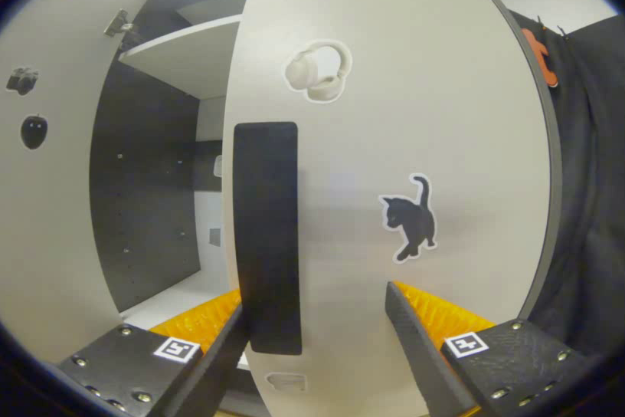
The handle sits 11.7 centimetres from the camera.
The handle measures 3.2 centimetres across.
